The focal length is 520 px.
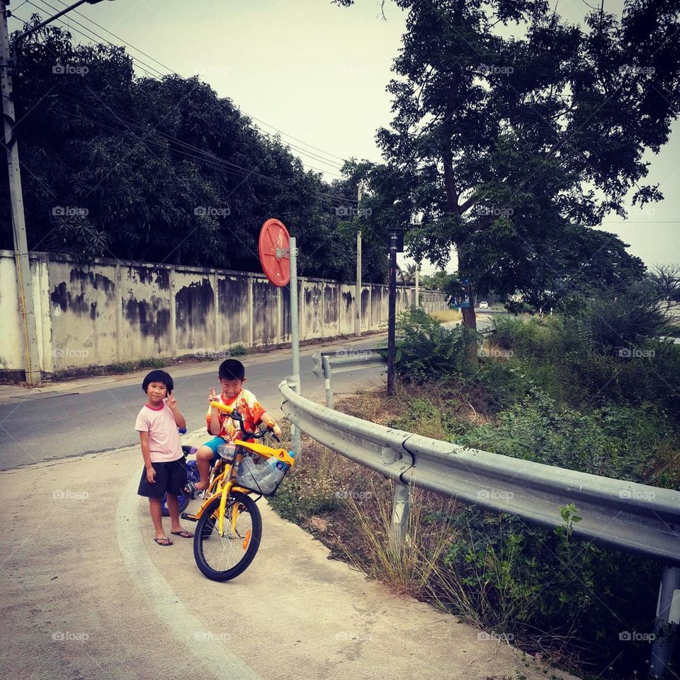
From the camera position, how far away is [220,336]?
726 inches

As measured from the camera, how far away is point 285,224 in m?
21.6

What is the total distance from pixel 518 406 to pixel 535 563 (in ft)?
8.13

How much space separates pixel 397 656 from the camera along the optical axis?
261 centimetres

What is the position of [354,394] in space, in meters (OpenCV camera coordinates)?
(0.29, 1.08, 10.21)

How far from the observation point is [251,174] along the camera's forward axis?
2036 centimetres

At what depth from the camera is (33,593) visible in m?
3.21

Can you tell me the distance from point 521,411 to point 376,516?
7.16 ft

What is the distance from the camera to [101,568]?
3578 millimetres

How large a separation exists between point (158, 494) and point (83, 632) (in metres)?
1.26

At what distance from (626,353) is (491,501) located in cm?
895

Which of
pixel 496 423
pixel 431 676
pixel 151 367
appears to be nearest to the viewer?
pixel 431 676

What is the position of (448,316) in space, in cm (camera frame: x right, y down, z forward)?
(955, -210, 4569)

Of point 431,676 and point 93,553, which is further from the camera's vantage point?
point 93,553

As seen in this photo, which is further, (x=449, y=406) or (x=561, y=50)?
(x=561, y=50)

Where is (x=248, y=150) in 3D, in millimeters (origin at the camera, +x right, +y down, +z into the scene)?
(-3575, -7443, 20297)

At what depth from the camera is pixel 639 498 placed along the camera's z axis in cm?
235

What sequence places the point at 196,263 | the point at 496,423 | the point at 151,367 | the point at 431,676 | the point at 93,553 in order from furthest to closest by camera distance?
the point at 196,263, the point at 151,367, the point at 496,423, the point at 93,553, the point at 431,676

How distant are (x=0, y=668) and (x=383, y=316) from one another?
31.3 meters

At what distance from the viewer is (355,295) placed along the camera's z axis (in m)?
27.8

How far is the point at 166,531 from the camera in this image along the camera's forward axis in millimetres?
4316

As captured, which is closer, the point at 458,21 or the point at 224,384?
the point at 224,384

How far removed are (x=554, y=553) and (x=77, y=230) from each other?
1312cm
